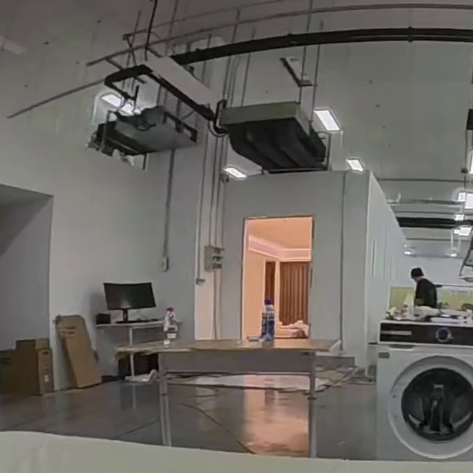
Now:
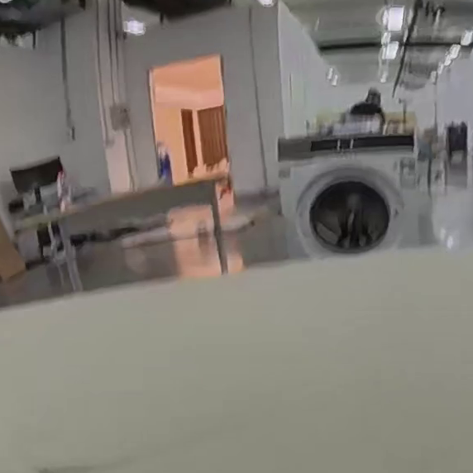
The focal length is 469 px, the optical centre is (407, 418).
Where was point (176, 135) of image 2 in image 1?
[259, 282]
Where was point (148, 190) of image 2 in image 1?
[249, 347]
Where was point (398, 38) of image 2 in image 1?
[472, 218]
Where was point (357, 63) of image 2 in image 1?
[432, 239]
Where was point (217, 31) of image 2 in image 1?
[312, 191]
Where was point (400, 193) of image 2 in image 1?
out of view
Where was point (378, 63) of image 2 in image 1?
[451, 240]
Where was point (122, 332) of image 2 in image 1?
out of view
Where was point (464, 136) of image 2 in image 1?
out of view
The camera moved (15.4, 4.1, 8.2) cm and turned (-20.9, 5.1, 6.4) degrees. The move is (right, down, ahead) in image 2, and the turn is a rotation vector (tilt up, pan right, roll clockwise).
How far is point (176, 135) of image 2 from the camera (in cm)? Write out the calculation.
Match in image 1: (259, 282)
Lens distortion: too large to triangulate
Depth ≈ 565.0 cm
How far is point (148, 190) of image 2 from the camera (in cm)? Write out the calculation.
Match in image 1: (249, 347)
Lens distortion: too large to triangulate
Depth ≈ 152.5 cm
